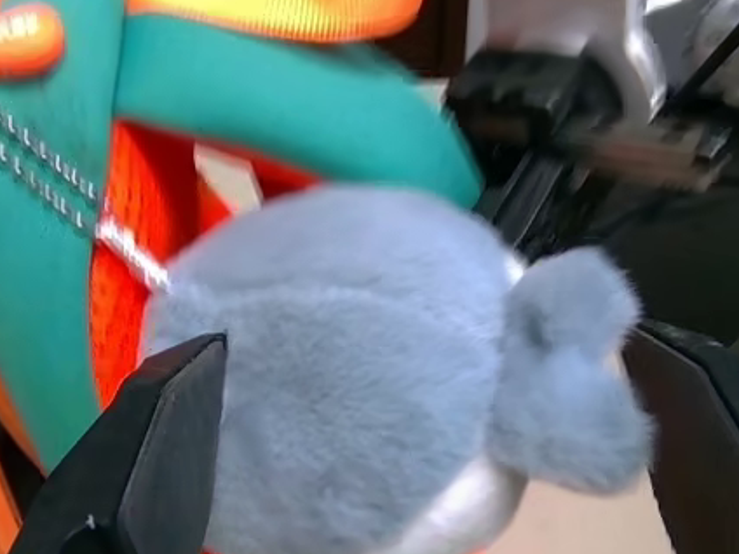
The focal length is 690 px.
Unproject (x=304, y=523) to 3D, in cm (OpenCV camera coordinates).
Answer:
(-1.1, 4.0, 11.0)

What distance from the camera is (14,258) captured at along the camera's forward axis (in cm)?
12.8

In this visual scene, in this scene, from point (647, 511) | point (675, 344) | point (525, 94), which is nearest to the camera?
point (675, 344)

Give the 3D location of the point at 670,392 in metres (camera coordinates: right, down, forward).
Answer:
(0.044, 0.017, 0.099)

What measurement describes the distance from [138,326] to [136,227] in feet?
0.065

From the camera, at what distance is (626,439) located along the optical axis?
0.097 meters

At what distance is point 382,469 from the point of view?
107 millimetres

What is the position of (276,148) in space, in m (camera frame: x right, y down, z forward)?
(-0.019, -0.026, 0.145)

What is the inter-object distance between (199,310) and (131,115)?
0.042 meters

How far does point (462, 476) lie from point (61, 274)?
0.082 metres

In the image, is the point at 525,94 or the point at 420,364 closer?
the point at 420,364

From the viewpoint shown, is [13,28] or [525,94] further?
[525,94]

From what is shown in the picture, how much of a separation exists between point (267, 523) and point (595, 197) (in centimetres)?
16.4

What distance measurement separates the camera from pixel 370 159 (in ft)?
0.492

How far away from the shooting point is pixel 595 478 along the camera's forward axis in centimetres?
9.8

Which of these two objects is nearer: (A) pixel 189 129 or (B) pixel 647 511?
(A) pixel 189 129

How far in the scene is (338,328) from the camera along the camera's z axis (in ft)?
0.373

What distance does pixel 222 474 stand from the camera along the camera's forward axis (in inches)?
4.59

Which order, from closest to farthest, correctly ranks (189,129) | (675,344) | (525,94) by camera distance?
(675,344) → (189,129) → (525,94)

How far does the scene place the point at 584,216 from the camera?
0.233m

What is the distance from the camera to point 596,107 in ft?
0.684

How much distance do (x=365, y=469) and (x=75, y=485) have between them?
0.149 feet

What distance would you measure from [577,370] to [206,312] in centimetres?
6.6
